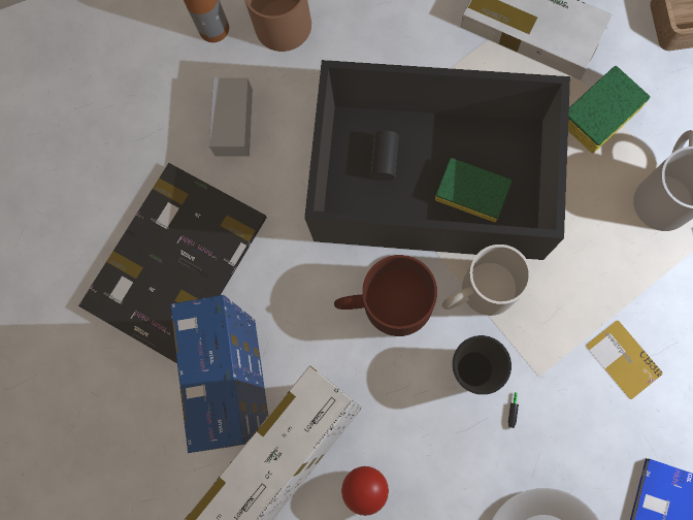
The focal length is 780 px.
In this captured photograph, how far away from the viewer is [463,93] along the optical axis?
97.8 cm

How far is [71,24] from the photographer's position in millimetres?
1107

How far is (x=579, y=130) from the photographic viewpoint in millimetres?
1008

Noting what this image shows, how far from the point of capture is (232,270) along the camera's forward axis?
3.312 ft

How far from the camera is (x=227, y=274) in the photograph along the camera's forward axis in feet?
3.306

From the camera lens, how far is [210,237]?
1.019 meters

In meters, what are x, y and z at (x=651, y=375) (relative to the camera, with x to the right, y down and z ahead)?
(0.381, 0.144, 0.965)

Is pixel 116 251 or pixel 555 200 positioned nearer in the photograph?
pixel 555 200

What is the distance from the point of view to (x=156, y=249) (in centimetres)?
102.0

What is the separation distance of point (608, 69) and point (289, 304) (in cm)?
53.8

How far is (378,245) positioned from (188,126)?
1.025 ft

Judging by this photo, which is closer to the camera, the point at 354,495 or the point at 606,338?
the point at 354,495

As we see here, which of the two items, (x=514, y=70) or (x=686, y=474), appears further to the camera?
(x=514, y=70)

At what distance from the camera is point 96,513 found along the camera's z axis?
965 mm

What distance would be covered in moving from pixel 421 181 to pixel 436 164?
31 mm

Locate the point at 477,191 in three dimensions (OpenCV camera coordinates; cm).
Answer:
(16.9, -8.8, 99.6)

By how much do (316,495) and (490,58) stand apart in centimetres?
62.4
